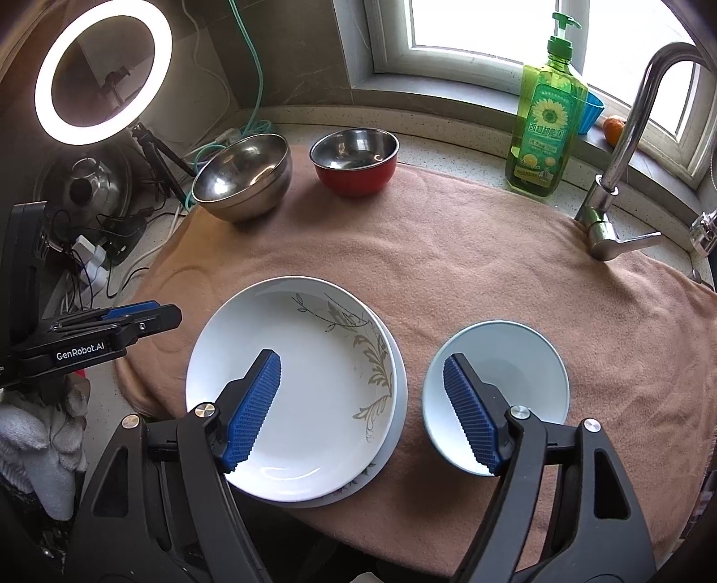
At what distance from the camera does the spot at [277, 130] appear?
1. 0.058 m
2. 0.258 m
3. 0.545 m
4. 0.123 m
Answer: 3.
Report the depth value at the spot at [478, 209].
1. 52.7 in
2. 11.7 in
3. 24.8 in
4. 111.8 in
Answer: 2.
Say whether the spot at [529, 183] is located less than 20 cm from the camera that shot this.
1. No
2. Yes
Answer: 1.
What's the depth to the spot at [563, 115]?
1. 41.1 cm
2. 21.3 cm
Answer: 2.
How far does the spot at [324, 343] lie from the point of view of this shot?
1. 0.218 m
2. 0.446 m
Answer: 1.
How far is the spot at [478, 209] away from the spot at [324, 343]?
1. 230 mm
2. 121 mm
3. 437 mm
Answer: 1.
